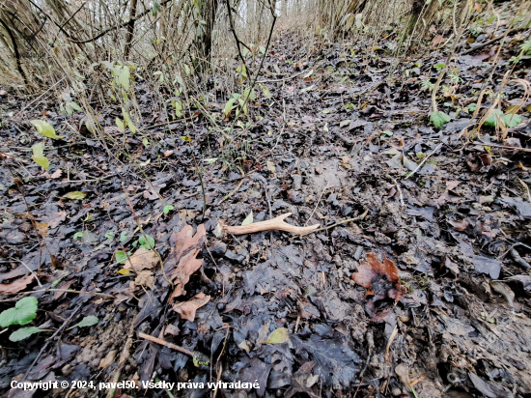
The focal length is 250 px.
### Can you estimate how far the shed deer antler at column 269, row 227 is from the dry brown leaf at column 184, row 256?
about 6.4 in

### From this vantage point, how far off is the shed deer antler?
about 18.9 in

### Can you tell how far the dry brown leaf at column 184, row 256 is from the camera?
about 16.6 in

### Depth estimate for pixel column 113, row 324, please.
about 14.7 in

